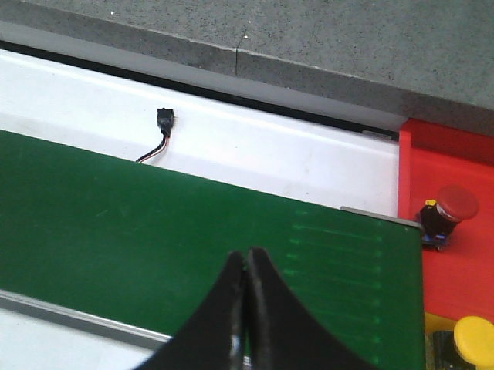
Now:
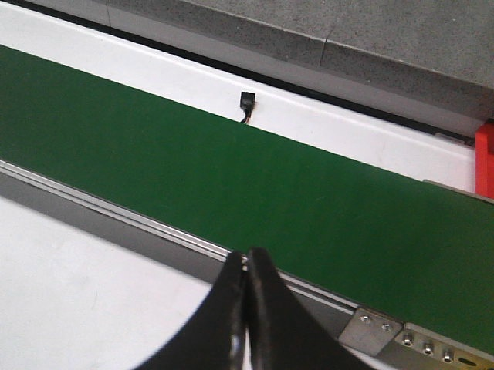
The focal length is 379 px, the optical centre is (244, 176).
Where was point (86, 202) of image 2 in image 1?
out of view
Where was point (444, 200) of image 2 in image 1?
[362, 229]
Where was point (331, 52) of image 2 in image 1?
[244, 61]
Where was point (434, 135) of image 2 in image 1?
[361, 133]
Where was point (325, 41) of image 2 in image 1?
[236, 50]
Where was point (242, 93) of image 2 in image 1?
[158, 110]
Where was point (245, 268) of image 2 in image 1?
on the gripper
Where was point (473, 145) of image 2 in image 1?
[398, 142]
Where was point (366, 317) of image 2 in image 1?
out of view
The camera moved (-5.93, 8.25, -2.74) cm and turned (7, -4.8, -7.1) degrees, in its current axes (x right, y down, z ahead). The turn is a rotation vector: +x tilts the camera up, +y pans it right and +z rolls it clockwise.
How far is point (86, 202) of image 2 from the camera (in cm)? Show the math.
In image 1: out of view, so can't triangulate
Depth by eye ~ 33.7 cm
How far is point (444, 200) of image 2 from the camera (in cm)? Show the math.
In image 1: (362, 229)
Lens distortion: small
Without the rotation = (362, 229) rotated by (-7, 4.8, 7.1) degrees = (391, 297)
Disparity in y = 297 - 200 = 97 px
Pixels from centre = 297 - 176 = 121 px
Depth = (focal length * move down - pixels from centre * move ahead) / disparity = (379 * 8.25 - 121 * (-2.74)) / 97 = (3126.75 - (-331.54)) / 97 = 3458.29 / 97 = 35.7 cm
